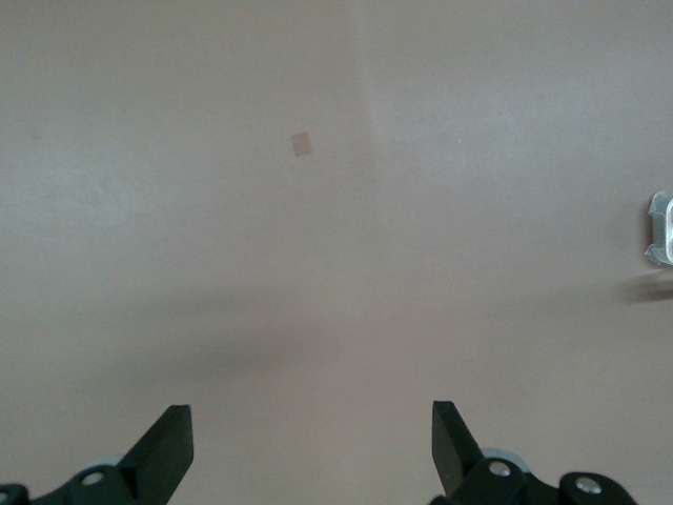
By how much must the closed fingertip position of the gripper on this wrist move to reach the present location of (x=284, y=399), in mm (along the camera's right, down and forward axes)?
(-71, 146, 430)

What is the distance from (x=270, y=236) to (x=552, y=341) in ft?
1.412

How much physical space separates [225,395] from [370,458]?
0.235m

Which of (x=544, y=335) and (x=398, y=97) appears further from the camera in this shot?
(x=544, y=335)

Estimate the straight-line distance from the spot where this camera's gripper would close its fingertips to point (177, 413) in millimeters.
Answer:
52

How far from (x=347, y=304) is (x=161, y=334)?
271 millimetres

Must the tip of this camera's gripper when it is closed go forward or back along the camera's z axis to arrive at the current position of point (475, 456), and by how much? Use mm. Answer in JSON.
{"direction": "back", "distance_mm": 50}

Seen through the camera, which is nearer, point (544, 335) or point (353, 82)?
point (353, 82)

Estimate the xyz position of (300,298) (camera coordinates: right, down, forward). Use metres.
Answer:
(-0.056, 0.058, 0.578)

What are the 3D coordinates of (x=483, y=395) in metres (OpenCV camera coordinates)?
(0.209, 0.202, 0.593)

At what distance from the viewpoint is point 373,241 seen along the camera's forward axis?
56.9 centimetres

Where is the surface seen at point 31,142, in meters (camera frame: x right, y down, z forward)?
(-0.424, -0.157, 0.555)

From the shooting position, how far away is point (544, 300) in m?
0.577

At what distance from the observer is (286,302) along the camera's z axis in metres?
0.579

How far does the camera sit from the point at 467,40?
1.766 feet

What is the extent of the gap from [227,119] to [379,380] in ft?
1.387

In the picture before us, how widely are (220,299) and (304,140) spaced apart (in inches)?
9.89

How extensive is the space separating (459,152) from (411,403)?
0.364 meters

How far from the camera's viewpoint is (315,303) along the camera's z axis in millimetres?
579

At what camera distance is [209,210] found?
1.854 feet

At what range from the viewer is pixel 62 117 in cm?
55.1

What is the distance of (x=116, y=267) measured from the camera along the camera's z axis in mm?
574

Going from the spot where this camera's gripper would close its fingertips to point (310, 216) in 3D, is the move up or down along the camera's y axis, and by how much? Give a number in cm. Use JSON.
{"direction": "up", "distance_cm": 11.9}

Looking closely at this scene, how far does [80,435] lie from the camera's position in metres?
0.602

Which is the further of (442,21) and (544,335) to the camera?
(544,335)
